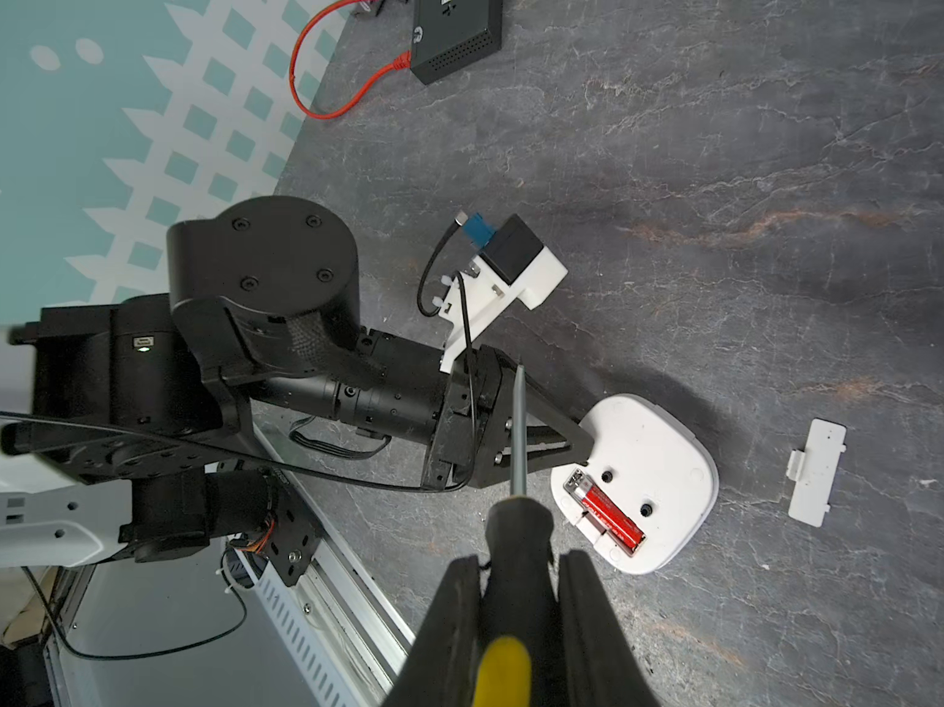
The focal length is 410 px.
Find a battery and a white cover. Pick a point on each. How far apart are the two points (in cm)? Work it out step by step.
Battery: pixel (612, 518), depth ≈ 26.5 cm
White cover: pixel (816, 471), depth ≈ 25.0 cm
Gap across the image ≈ 12.5 cm
Depth gap = 26.5 - 25.0 = 1.5 cm
Straight-line distance = √(gap across the image² + depth gap²) = √(12.5² + 1.5²) = 12.6 cm
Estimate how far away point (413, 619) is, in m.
0.366
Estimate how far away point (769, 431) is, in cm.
26.5
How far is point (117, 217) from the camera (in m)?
0.505
